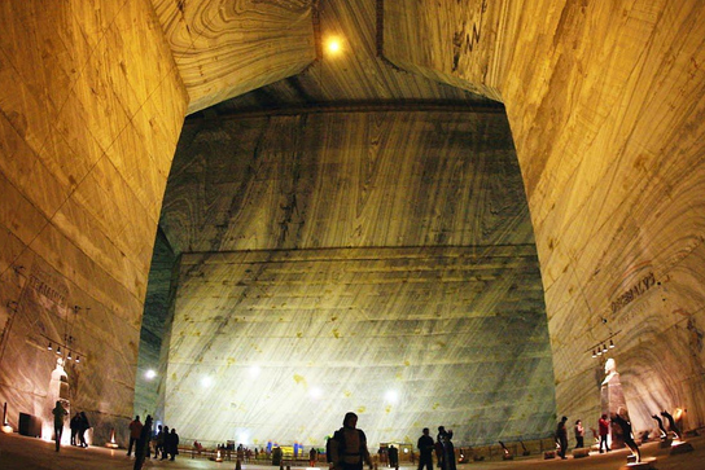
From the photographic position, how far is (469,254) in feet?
57.4

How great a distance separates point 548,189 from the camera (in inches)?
392

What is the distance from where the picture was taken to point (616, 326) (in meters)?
7.68

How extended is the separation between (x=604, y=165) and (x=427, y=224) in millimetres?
9891

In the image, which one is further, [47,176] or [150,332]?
[150,332]

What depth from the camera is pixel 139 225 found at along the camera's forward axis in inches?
421

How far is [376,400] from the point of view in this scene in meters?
16.1

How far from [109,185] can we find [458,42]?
291 inches

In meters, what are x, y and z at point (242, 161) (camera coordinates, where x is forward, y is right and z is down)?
(17.66, -3.32, -2.24)

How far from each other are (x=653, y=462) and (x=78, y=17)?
8457mm

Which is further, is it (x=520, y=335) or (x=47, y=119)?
(x=520, y=335)

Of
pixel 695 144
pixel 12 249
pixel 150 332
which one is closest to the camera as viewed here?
pixel 695 144

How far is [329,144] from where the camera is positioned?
17.4 metres

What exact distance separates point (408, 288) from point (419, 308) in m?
0.69

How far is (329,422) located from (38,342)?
393 inches

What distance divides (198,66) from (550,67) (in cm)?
716

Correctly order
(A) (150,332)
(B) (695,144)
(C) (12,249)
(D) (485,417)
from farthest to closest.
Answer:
(A) (150,332) > (D) (485,417) > (C) (12,249) > (B) (695,144)

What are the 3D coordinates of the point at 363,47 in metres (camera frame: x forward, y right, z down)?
(14.82, 0.29, -4.79)

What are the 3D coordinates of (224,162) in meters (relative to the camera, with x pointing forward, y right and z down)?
(17.68, -3.88, -2.20)

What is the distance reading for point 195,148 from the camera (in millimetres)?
17611

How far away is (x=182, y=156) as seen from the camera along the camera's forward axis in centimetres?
1764

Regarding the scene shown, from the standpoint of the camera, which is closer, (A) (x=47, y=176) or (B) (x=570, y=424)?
(A) (x=47, y=176)

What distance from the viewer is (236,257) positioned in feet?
58.2
